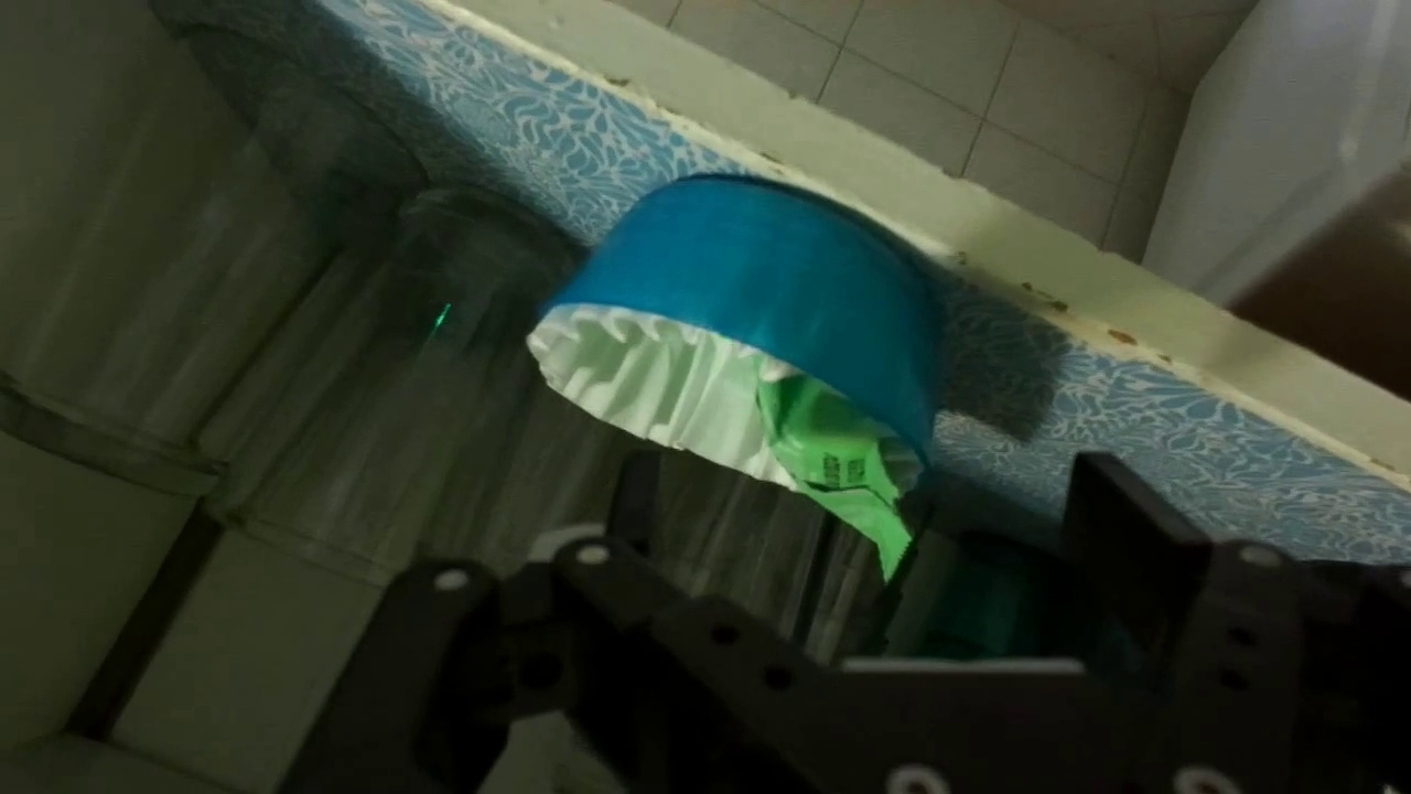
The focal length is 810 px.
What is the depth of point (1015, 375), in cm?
24.9
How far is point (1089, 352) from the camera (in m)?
0.217
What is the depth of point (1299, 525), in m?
0.267
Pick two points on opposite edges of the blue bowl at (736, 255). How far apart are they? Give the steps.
Actual size ~ 9.1 cm
Opposite edges: (615, 227), (939, 358)
Size in pixels = sqrt((939 - 615)**2 + (358 - 227)**2) = 349 px
